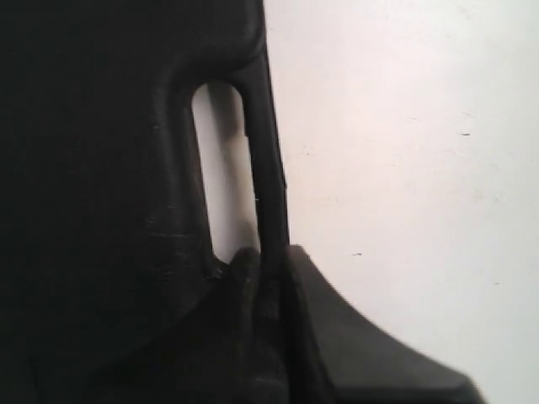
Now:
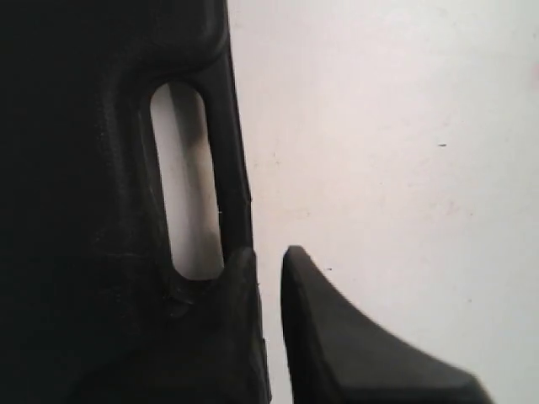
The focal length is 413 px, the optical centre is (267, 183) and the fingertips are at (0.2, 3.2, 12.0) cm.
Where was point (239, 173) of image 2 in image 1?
[275, 164]
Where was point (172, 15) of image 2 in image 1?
[216, 20]
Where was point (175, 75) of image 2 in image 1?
[218, 74]
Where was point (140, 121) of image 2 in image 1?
[186, 116]
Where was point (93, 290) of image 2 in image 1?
[145, 268]
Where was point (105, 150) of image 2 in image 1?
[157, 142]
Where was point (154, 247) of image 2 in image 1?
[198, 229]
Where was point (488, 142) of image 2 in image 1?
[509, 131]
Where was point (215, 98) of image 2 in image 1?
[253, 95]
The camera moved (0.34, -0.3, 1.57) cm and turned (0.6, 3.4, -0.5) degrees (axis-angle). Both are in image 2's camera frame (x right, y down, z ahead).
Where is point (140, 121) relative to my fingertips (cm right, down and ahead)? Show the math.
In image 1: (186, 116)
Lens distortion: small
With the camera's turn undone = (186, 116) rotated by (-0.6, -3.4, 0.5) degrees = (161, 119)
Parallax in x = 161 − 140 = 21 px
Pixels from centre = 161 − 267 = -106 px
Depth = (focal length × move right − pixels from centre × move ahead) / parallax = (413 × 0.34 − (-106) × 1.57) / 21 = (140.42 − (-166.42)) / 21 = 306.84 / 21 = 14.6 cm
Right of the camera = (x − centre x) × depth / focal length = (140 − 267) × 14.6 / 413 = -4.5 cm
Down from the camera = (y − centre y) × depth / focal length = (121 − 183) × 14.6 / 413 = -2.2 cm
Offset = (right, down, depth) − fingertips = (-4.5, -2.2, 14.6) − (0.2, 3.2, 12.0) = (-4.7, -5.4, 2.6) cm
Would closing now pinch that exact spot? no
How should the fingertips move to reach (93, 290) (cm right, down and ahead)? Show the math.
In image 1: (145, 268)
Lens distortion: small
With the camera's turn undone = (145, 268) rotated by (-0.6, -3.4, 0.5) degrees = (117, 273)
Parallax in x = 117 − 93 = 24 px
Pixels from centre = 117 − 267 = -150 px
Depth = (focal length × move right − pixels from centre × move ahead) / parallax = (413 × 0.34 − (-150) × 1.57) / 24 = (140.42 − (-235.5)) / 24 = 375.92 / 24 = 15.7 cm
Right of the camera = (x − centre x) × depth / focal length = (93 − 267) × 15.7 / 413 = -6.6 cm
Down from the camera = (y − centre y) × depth / focal length = (290 − 183) × 15.7 / 413 = 4.1 cm
Offset = (right, down, depth) − fingertips = (-6.6, 4.1, 15.7) − (0.2, 3.2, 12.0) = (-6.8, 0.9, 3.7) cm
Would closing now pinch that exact spot? no
